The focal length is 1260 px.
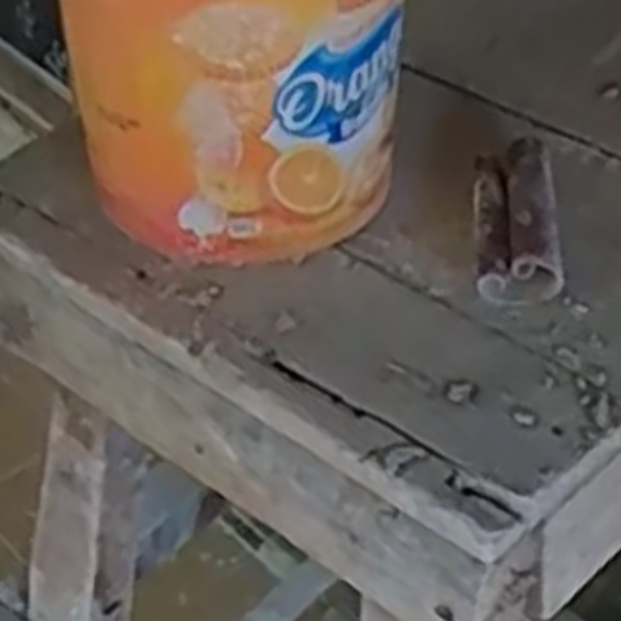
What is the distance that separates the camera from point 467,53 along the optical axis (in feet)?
2.320

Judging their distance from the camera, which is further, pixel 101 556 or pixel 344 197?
pixel 101 556

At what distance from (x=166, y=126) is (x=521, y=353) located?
6.89 inches

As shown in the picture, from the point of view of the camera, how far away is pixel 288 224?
560mm

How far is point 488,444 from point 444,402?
0.093 ft

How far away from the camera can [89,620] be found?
0.762 meters

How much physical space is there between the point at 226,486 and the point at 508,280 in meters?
0.152

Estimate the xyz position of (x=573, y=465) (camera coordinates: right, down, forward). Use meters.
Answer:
(0.100, 0.059, 0.471)

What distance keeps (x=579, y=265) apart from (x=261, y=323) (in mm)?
145

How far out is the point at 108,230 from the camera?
56.9 cm

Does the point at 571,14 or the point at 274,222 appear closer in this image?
the point at 274,222

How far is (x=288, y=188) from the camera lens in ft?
1.796

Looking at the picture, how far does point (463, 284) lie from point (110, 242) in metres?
0.159

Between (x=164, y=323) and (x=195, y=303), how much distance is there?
0.017 metres

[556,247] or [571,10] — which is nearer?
[556,247]

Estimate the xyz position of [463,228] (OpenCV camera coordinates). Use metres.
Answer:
(0.071, -0.038, 0.585)

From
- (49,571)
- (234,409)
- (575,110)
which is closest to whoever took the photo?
(234,409)

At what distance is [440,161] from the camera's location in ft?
2.078

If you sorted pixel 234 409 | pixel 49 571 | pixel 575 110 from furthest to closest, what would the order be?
pixel 49 571 → pixel 575 110 → pixel 234 409

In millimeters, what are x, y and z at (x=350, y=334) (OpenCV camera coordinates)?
(17, 10, 531)

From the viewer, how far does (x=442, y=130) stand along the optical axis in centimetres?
65.6

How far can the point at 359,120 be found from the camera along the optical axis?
1.798ft

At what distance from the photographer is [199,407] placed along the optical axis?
0.535m
